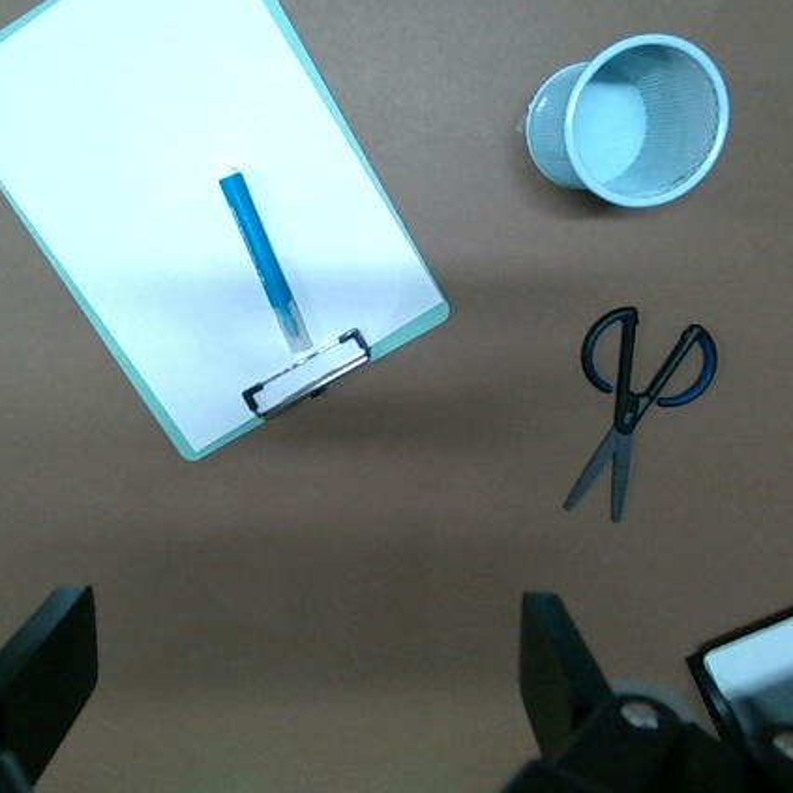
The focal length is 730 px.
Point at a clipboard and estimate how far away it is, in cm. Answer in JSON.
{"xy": [164, 75], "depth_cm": 47.0}
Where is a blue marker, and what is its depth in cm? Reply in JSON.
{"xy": [235, 188], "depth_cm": 47.5}
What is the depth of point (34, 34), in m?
0.463
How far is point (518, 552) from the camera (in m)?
0.557
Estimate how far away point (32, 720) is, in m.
0.120
